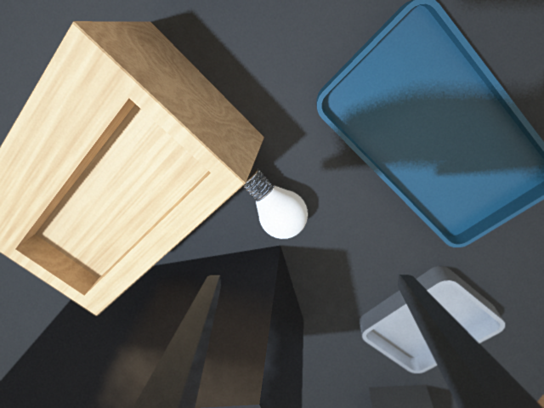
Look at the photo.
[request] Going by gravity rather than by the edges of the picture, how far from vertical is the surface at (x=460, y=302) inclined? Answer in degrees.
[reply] 90
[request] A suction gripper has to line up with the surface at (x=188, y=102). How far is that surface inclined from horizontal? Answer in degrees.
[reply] 90
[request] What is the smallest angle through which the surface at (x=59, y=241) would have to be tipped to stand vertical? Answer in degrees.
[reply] 90
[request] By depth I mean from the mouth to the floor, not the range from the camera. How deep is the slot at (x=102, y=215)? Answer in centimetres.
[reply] 1.2
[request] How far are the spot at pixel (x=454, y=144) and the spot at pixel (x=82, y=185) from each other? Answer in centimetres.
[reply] 16.6
